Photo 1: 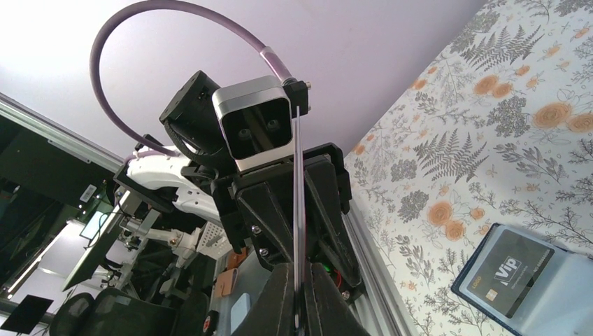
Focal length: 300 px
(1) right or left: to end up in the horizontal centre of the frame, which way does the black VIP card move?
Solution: Left.
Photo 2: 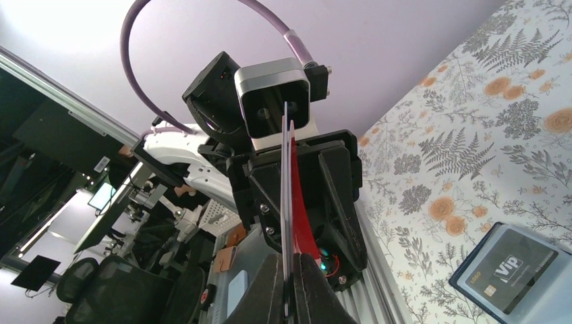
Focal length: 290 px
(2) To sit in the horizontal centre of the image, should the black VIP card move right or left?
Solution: Left.
